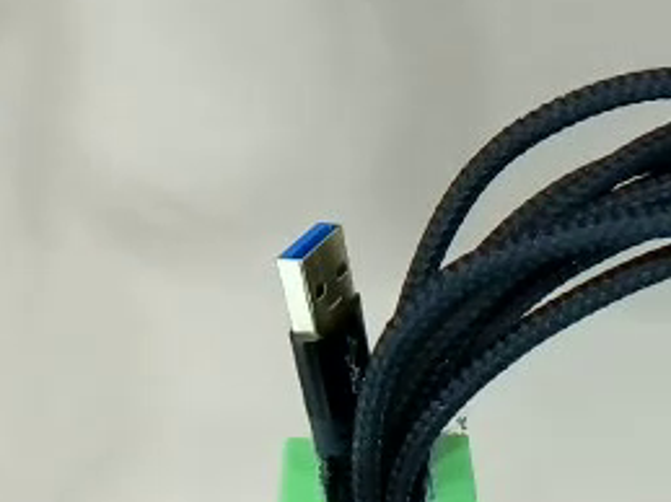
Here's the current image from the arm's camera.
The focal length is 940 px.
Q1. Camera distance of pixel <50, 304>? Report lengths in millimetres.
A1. That's 299 millimeters.

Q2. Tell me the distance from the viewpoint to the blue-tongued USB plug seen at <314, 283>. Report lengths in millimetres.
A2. The camera is 129 millimeters from the blue-tongued USB plug seen at <314, 283>.

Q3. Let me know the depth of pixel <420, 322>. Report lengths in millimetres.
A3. About 125 millimeters.

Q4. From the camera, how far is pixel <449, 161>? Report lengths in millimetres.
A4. 280 millimeters from the camera.

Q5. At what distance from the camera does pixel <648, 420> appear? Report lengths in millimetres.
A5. Its depth is about 291 millimeters.

